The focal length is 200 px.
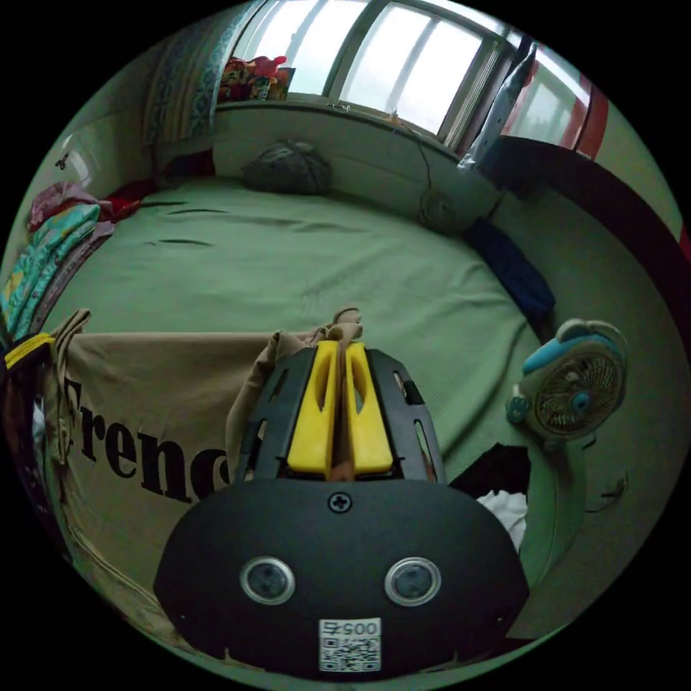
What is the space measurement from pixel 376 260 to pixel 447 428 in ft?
1.500

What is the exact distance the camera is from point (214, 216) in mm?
480

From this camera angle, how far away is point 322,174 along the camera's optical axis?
0.724 metres

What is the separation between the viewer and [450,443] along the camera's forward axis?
0.855 ft

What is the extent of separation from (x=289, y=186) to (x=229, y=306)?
2.479ft

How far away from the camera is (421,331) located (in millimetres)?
404

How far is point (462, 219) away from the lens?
0.968 m

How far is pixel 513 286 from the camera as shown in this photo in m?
0.738

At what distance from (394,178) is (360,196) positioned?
0.206m

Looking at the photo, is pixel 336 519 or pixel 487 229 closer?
pixel 336 519

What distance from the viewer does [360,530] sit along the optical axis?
3.9 centimetres

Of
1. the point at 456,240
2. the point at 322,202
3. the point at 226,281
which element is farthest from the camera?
the point at 456,240

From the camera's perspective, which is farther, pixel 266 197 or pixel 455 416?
pixel 266 197

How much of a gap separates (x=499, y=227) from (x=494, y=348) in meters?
1.049

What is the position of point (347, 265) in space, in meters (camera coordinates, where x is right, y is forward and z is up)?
(-0.002, 0.480, 0.215)

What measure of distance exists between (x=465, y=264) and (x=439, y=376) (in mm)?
641

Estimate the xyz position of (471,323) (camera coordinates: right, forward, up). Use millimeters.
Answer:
(336, 486, 77)

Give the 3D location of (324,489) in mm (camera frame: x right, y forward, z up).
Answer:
(-6, 48, -38)

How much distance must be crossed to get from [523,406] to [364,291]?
43.1 cm

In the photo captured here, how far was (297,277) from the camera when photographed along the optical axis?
40.6 cm

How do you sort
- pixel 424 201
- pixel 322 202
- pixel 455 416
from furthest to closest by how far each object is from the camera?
pixel 424 201 → pixel 322 202 → pixel 455 416

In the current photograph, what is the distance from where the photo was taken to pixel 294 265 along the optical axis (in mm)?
431

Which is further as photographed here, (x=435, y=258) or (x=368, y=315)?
(x=435, y=258)
